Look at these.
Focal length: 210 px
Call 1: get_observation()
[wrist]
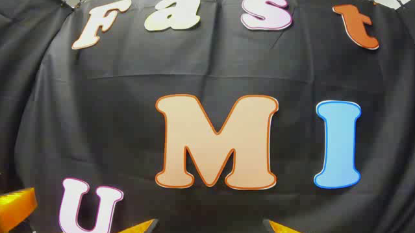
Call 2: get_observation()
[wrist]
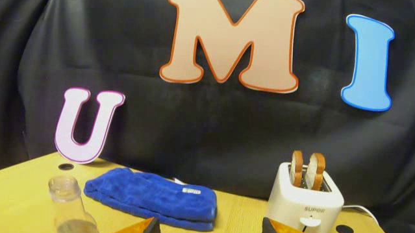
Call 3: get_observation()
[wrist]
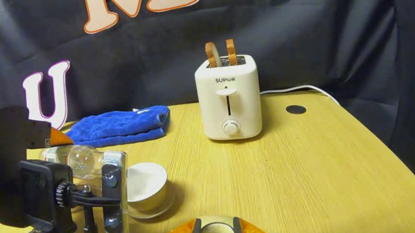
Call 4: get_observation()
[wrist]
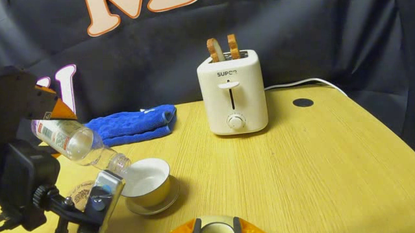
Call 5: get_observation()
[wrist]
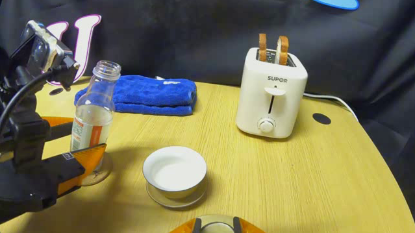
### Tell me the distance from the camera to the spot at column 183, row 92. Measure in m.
About 0.495 meters.

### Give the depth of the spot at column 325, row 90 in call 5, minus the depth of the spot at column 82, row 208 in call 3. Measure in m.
0.285 meters.

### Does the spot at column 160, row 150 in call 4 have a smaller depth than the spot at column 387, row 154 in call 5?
Yes.

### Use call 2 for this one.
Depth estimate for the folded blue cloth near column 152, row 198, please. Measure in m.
About 0.440 meters.

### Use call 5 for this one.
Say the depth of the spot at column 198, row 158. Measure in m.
About 0.291 meters.

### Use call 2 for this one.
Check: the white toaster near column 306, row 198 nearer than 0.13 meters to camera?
No.

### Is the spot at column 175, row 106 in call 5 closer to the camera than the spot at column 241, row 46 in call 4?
Yes.

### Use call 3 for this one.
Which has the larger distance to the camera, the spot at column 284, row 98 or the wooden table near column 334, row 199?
The spot at column 284, row 98.

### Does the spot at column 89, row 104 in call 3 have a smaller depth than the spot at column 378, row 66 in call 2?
No.

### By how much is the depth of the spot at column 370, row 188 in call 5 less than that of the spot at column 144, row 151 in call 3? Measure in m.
0.169 meters.

